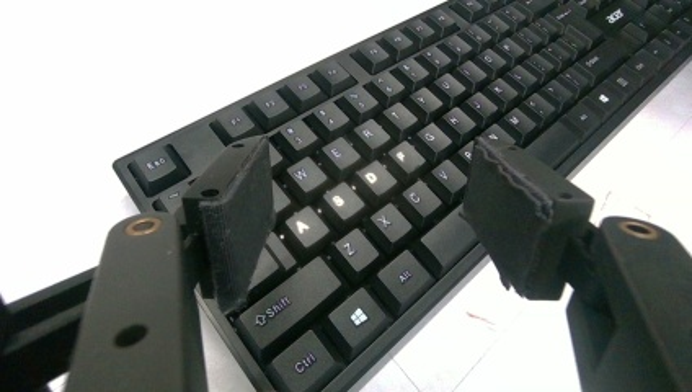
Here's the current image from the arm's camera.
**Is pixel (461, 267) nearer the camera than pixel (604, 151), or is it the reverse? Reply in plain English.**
Checking pixel (461, 267) against pixel (604, 151), the one with less depth is pixel (461, 267).

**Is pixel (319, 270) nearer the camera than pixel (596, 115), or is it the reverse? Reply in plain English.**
Checking pixel (319, 270) against pixel (596, 115), the one with less depth is pixel (319, 270).

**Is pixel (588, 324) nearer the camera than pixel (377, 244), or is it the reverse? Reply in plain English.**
Checking pixel (588, 324) against pixel (377, 244), the one with less depth is pixel (588, 324).

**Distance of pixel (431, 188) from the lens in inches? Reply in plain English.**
The estimated depth of pixel (431, 188) from the camera is 6.3 in.

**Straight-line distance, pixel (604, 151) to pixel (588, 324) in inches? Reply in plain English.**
The actual distance between pixel (604, 151) and pixel (588, 324) is close to 7.1 in.

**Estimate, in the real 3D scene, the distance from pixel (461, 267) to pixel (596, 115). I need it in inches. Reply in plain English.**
The Euclidean distance from pixel (461, 267) to pixel (596, 115) measures 5.0 in.

